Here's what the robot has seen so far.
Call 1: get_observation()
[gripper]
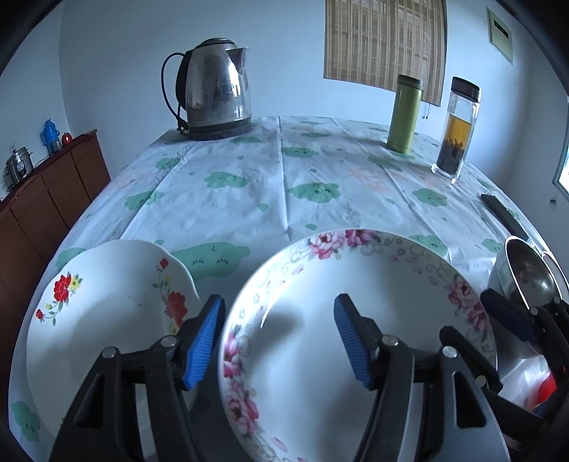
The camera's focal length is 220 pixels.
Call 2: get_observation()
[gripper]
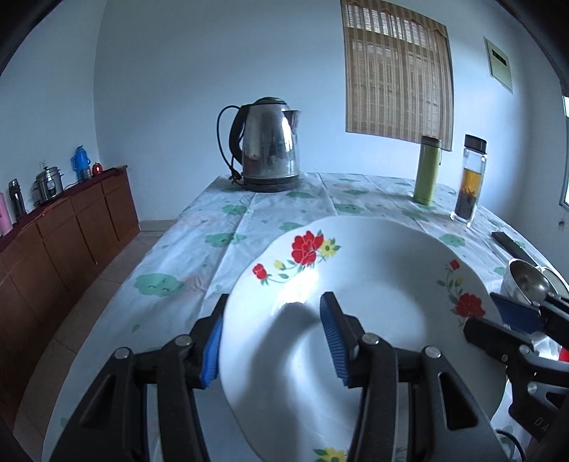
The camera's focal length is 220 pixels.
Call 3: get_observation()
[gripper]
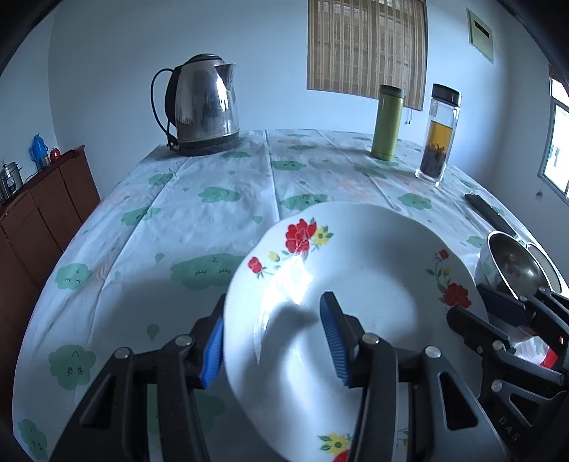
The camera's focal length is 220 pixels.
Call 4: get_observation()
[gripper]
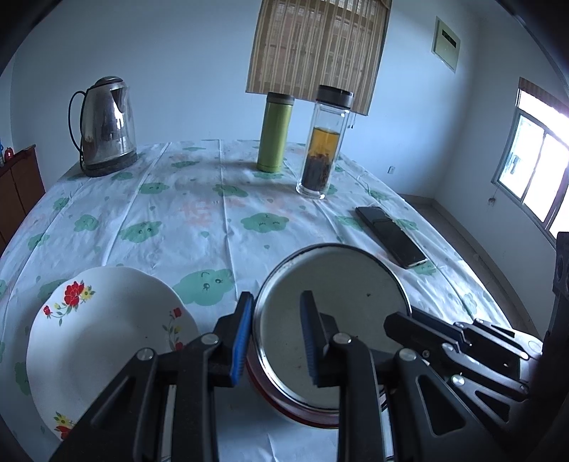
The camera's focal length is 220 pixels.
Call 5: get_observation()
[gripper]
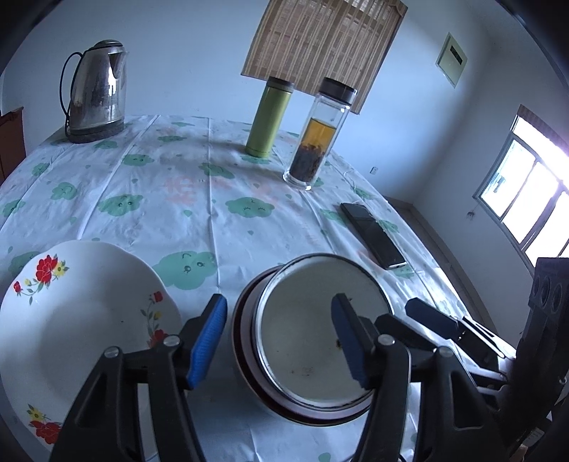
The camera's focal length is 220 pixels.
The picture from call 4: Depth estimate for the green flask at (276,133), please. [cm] 42.5
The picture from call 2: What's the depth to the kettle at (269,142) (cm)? 50.1
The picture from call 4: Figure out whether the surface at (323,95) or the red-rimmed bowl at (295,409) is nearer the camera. red-rimmed bowl at (295,409)
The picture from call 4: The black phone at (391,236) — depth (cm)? 34.8
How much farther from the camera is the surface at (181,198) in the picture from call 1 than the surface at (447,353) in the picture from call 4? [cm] 17.4
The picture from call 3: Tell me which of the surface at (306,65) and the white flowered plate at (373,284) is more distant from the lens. surface at (306,65)
